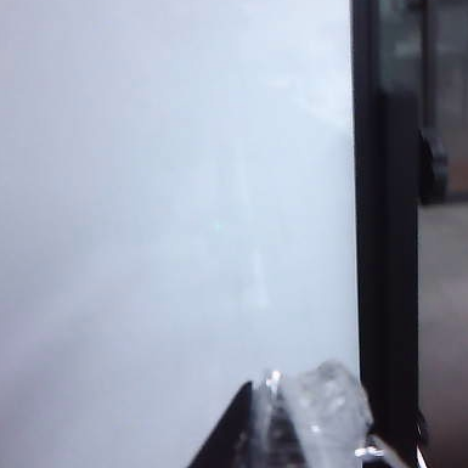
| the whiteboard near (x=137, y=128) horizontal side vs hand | Left |
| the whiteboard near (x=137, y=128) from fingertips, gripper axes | Left by 9.6 cm, down by 6.1 cm, forward by 22.0 cm |
